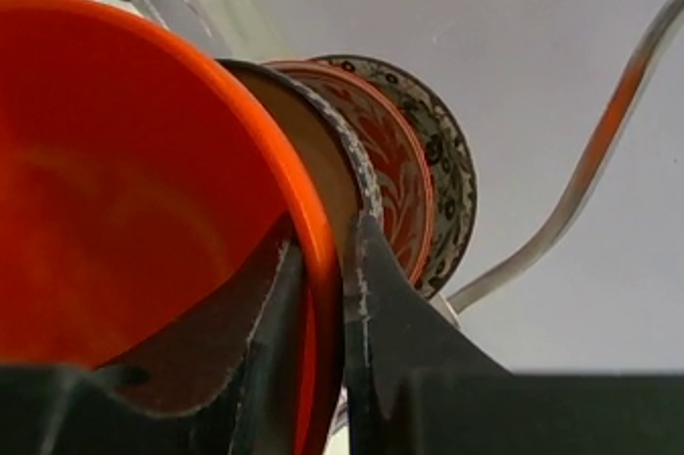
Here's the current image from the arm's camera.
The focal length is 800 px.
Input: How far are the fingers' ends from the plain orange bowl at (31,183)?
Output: 66 mm
